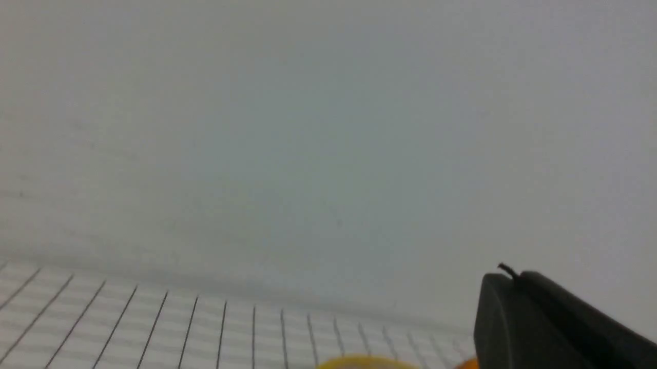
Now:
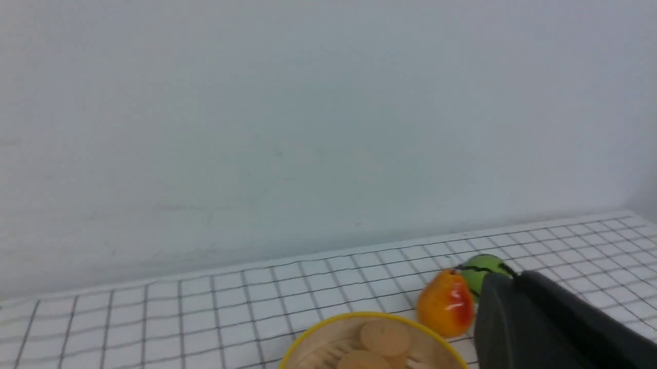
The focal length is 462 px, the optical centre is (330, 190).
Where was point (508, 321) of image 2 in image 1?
on the gripper
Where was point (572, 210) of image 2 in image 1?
hidden
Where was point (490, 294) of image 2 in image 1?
on the gripper
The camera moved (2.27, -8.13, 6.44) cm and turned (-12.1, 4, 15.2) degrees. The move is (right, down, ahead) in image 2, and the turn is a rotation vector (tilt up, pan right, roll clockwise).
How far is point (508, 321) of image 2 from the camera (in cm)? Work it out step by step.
In image 1: it moves with the camera, so can't triangulate
Depth: about 9.3 cm
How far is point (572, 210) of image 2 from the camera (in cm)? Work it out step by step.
In image 1: hidden, so can't triangulate
Depth: about 97.7 cm
